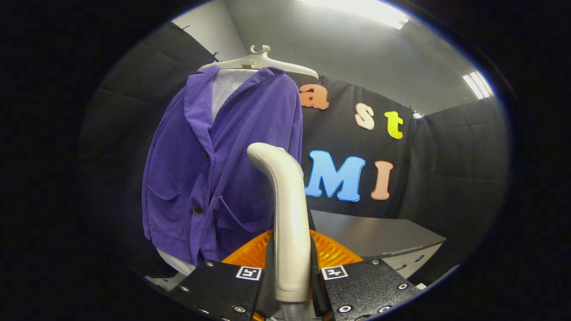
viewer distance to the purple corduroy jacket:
243 mm
